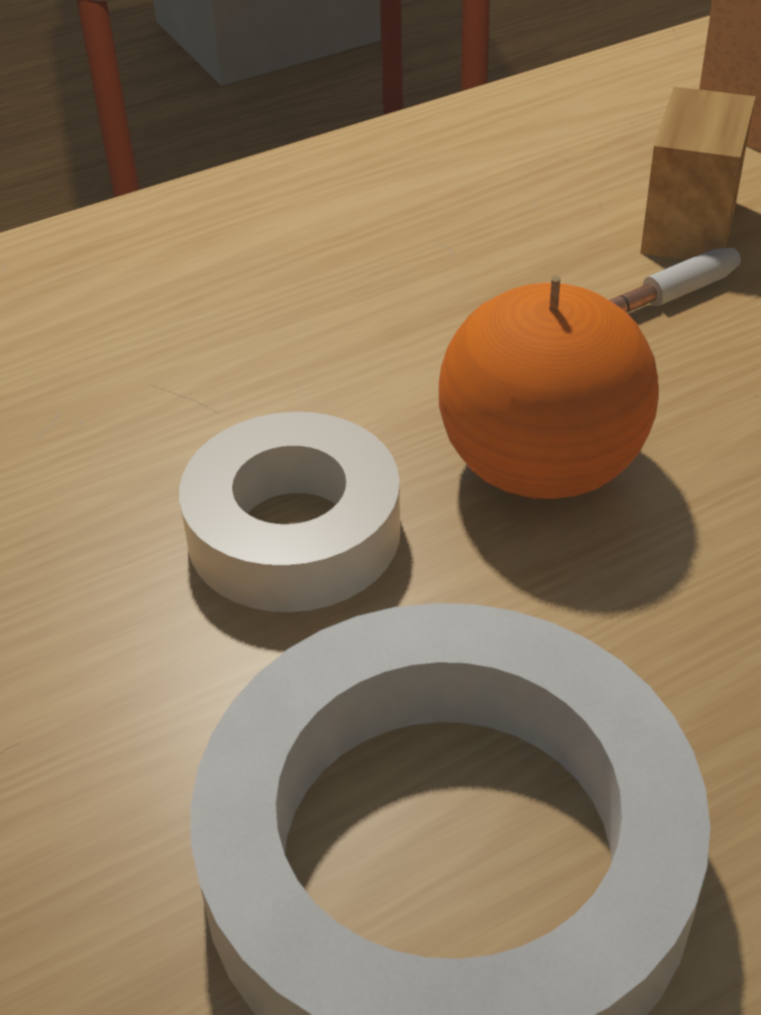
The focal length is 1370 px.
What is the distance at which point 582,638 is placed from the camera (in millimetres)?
333

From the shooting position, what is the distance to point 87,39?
51.70 inches

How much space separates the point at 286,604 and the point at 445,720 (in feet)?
0.18

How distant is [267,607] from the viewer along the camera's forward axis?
0.37m

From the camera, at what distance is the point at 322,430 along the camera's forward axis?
1.303ft

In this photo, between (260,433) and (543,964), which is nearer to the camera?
(543,964)

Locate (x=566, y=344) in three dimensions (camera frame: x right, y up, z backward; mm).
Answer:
(49, 43, -363)

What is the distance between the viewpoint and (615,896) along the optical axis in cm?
28.4

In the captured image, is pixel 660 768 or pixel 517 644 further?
pixel 517 644

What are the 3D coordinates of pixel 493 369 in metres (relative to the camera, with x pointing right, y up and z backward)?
(0.030, 0.037, -0.367)

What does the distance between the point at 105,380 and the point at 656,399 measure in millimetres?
179

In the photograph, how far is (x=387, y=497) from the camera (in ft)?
1.24

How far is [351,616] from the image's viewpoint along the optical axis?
37.2cm

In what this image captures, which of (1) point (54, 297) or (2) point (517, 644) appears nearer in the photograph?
(2) point (517, 644)

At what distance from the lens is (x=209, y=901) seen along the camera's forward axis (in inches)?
11.24

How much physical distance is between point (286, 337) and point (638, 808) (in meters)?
0.22

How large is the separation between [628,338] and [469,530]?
71mm

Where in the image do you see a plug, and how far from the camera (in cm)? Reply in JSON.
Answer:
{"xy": [680, 280], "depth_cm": 46.2}
